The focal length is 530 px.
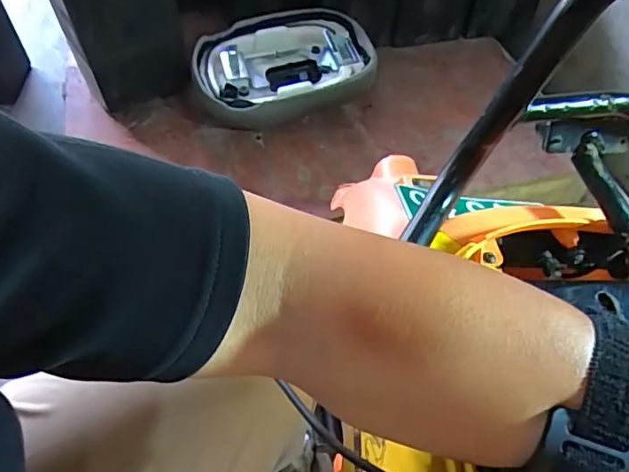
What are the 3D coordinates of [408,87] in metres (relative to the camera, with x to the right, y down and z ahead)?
(0.215, -0.341, 1.222)

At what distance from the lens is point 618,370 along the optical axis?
21.3 cm

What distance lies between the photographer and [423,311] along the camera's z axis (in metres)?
0.219

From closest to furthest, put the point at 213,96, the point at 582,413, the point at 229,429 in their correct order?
1. the point at 582,413
2. the point at 229,429
3. the point at 213,96

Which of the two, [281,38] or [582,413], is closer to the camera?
[582,413]

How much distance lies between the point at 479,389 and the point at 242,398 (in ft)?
0.759

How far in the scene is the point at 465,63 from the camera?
1223mm

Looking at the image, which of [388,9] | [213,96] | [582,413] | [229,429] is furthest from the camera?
[388,9]

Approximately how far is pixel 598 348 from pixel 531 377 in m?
0.032

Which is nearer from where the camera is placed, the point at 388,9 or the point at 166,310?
the point at 166,310

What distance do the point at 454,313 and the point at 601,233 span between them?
0.233m

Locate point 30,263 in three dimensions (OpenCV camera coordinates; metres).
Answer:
(-0.107, 0.010, 0.200)

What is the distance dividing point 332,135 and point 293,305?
89.5 cm

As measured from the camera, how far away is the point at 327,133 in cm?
110.1

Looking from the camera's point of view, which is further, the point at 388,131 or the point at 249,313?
the point at 388,131

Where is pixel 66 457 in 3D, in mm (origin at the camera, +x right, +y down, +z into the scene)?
(-179, 159, 385)

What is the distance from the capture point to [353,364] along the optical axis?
23.1cm

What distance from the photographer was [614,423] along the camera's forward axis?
0.677ft

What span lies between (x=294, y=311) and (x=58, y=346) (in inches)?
3.85

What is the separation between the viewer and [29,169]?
21.0cm

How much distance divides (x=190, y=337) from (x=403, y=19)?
1165 mm

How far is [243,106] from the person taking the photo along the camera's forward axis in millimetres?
1012

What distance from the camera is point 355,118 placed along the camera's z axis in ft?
3.665
